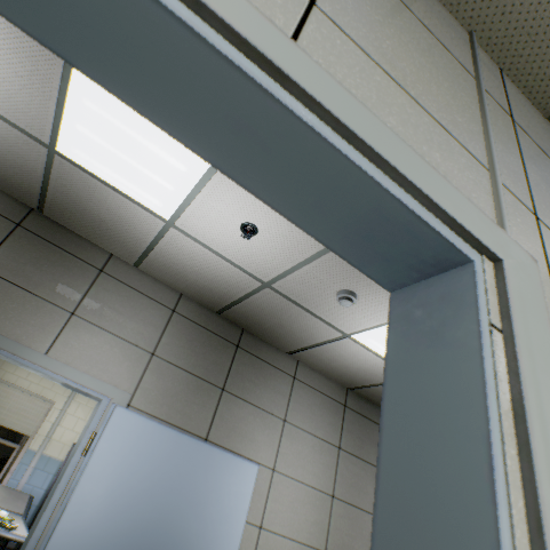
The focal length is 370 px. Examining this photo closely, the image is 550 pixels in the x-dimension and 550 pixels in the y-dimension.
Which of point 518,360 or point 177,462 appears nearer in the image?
point 518,360

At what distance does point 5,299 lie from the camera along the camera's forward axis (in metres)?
2.89

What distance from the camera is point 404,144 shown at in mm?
695

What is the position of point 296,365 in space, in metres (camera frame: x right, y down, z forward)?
(0.24, 1.06, 4.44)

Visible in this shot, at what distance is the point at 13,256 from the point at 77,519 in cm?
214

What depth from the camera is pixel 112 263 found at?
3.53m

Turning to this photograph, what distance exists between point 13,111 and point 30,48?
600mm

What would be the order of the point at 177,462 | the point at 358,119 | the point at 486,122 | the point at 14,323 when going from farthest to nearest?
the point at 177,462
the point at 14,323
the point at 486,122
the point at 358,119

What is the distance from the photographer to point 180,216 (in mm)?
2806

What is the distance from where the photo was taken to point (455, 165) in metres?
0.86

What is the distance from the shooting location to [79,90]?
6.79 feet

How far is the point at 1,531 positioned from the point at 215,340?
3.64 m

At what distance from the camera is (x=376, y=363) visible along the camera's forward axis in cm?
398

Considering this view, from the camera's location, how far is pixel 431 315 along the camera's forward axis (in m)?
0.75

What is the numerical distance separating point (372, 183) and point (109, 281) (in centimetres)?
333

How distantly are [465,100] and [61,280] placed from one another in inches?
131

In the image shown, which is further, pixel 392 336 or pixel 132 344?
pixel 132 344

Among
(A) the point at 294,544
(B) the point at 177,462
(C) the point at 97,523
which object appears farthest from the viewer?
(A) the point at 294,544

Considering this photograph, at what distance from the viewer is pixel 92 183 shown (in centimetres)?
274

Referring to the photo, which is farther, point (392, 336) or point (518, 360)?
point (392, 336)

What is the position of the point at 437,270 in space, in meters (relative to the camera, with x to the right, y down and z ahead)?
(0.33, -0.01, 0.78)

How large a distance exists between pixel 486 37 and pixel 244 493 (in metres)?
3.60

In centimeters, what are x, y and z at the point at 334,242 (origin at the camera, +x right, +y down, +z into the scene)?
(12, -7, 79)
